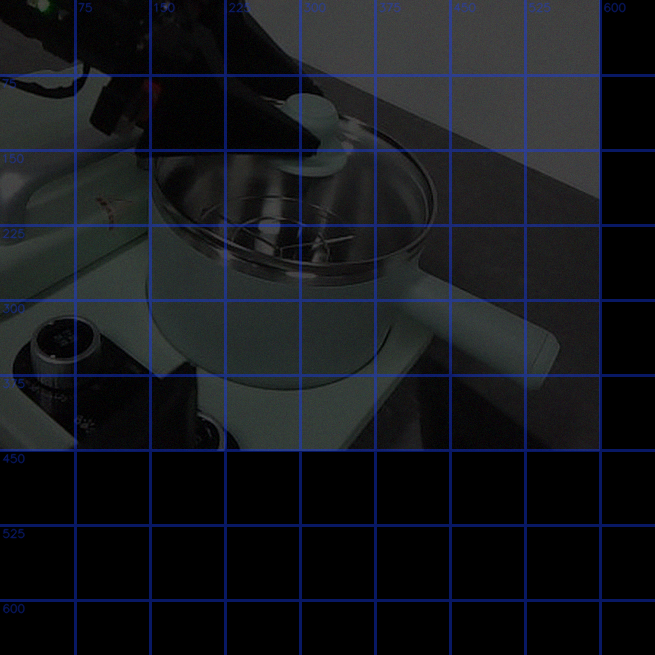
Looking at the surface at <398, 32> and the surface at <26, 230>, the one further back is the surface at <398, 32>.
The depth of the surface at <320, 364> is 350 mm.
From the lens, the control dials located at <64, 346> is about 331 mm away.
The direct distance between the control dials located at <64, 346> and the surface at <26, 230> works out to 75 mm.
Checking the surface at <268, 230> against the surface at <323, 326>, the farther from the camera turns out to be the surface at <268, 230>.
